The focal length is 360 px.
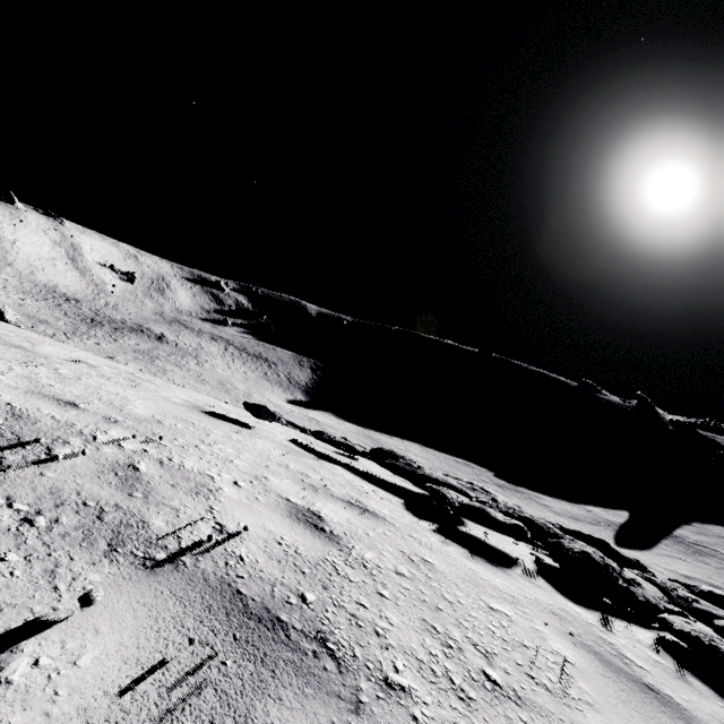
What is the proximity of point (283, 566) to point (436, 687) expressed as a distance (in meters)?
0.89

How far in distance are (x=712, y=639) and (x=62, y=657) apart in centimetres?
473

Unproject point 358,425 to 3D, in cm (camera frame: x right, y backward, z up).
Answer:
(-69, -6316, -1115)

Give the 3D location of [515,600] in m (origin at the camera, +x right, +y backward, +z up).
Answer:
(1.20, -2.82, -1.86)

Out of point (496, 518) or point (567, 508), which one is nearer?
point (496, 518)

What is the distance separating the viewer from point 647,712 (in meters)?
2.04

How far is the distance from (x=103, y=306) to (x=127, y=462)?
88005mm

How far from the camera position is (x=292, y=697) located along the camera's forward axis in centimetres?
125

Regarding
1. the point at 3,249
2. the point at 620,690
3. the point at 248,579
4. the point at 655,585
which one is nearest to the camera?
the point at 248,579

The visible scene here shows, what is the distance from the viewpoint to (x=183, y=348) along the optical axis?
6322cm

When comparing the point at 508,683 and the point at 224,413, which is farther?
the point at 224,413

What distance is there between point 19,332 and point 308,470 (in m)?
7.17

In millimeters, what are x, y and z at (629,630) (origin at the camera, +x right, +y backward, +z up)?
(2416, -3270, -2427)

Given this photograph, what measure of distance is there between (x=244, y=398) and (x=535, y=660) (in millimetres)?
48382

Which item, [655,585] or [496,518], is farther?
[655,585]

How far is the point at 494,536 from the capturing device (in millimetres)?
5445

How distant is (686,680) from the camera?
2.70 metres

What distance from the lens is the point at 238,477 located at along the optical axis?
2.89 meters

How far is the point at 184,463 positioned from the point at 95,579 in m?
1.34

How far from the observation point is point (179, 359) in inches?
2203

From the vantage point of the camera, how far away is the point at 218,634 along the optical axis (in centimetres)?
138

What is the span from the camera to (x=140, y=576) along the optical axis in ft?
4.93

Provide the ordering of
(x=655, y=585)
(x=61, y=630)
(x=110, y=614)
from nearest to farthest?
1. (x=61, y=630)
2. (x=110, y=614)
3. (x=655, y=585)
